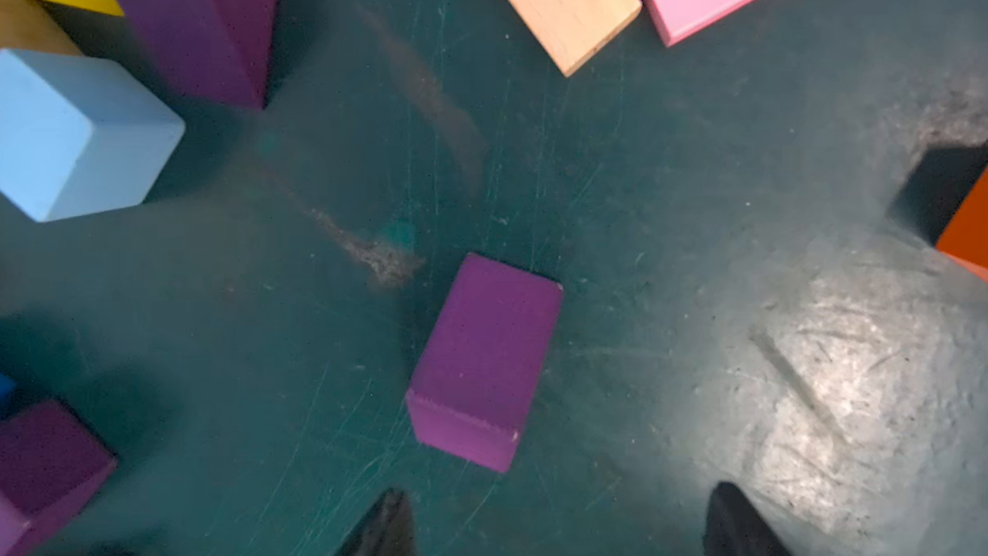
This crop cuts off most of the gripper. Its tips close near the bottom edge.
in-hand camera vertical offset from the gripper axis to the light blue cube at (x=70, y=135): 4 cm up.
the light blue cube at (x=70, y=135) side relative to gripper (left/right): Left.
lens-to-small purple brick at (x=22, y=476) distance: 16 cm.
the small purple brick at (x=22, y=476) lateral position vs fingertips: 15 cm left.
fingertip advance needed to reach the light blue cube at (x=70, y=135): 6 cm.
